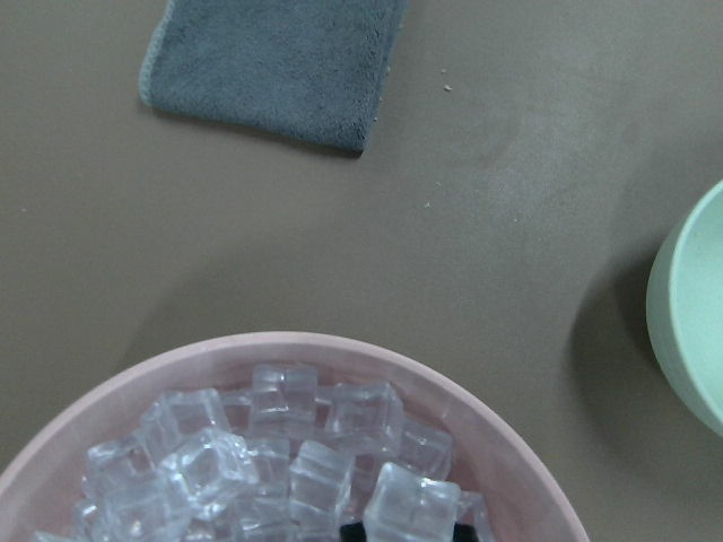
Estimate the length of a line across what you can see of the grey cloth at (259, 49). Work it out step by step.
True span ≈ 12.4 cm
Opposite edges: (156, 28), (384, 76)
Apparent span = sqrt((384 - 156)^2 + (76 - 28)^2) = 233 px
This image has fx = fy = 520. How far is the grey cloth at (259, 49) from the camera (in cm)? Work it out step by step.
Depth = focal length * true span / apparent span = 520 * 12.4 / 233 = 27.7 cm
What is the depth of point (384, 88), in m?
0.287
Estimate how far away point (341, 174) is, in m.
0.277
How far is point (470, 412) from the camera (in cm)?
16.7
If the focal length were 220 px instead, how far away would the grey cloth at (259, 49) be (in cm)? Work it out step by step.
Depth = focal length * true span / apparent span = 220 * 12.4 / 233 = 11.7 cm
